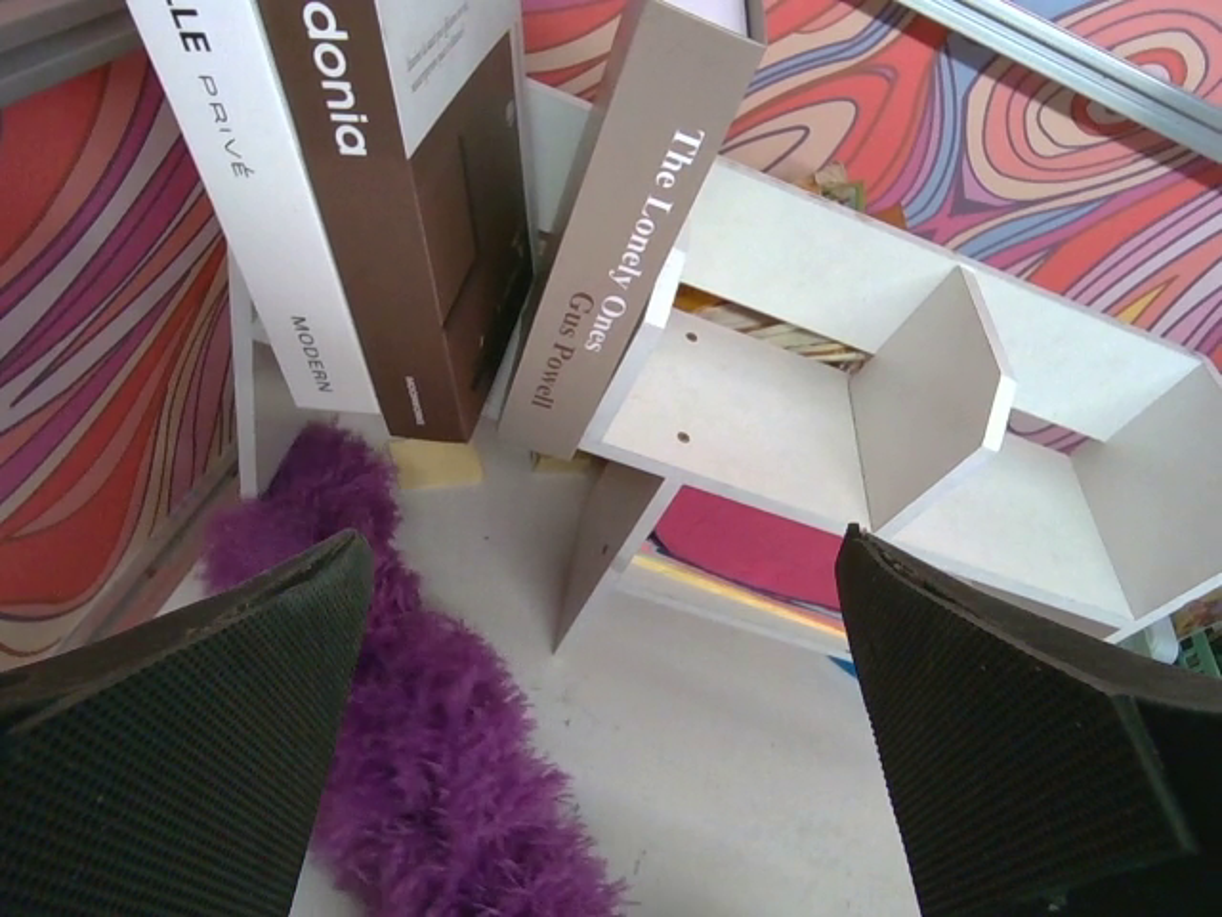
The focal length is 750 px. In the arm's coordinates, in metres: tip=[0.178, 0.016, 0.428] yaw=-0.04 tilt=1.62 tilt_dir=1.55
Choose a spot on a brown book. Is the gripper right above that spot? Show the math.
Brown book: at (401, 90)
Going straight down, the gripper lands at: (402, 898)
Offset right in the image ≈ -0.072 m
Offset up in the image ≈ 0.173 m
Image right, in the arm's axes = (cos(yaw), sin(yaw)) = (cos(-0.04), sin(-0.04)) = (0.999, -0.040)
Image up, in the arm's axes = (-sin(yaw), cos(yaw)) = (0.040, 0.999)
Move = offset right × image right + offset up × image up = -0.072 × (0.999, -0.040) + 0.173 × (0.040, 0.999) = (-0.065, 0.176) m
New position = tip + move = (0.178, 0.016) + (-0.065, 0.176) = (0.113, 0.192) m
Distance to move = √((-0.065)² + 0.176²) = 0.188 m
Lined up (within 0.02 m)? 0.188 ≥ 0.02, so no
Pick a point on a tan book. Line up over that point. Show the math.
Tan book: at (684, 56)
Going straight down, the gripper lands at: (402, 898)
Offset right in the image ≈ 0.015 m
Offset up in the image ≈ 0.178 m
Image right, in the arm's axes = (cos(yaw), sin(yaw)) = (cos(-0.04), sin(-0.04)) = (0.999, -0.040)
Image up, in the arm's axes = (-sin(yaw), cos(yaw)) = (0.040, 0.999)
Move = offset right × image right + offset up × image up = 0.015 × (0.999, -0.040) + 0.178 × (0.040, 0.999) = (0.022, 0.177) m
New position = tip + move = (0.178, 0.016) + (0.022, 0.177) = (0.200, 0.193) m
Distance to move = √(0.022² + 0.177²) = 0.178 m
Lined up before the move (within 0.02 m)? 0.178 ≥ 0.02, so no
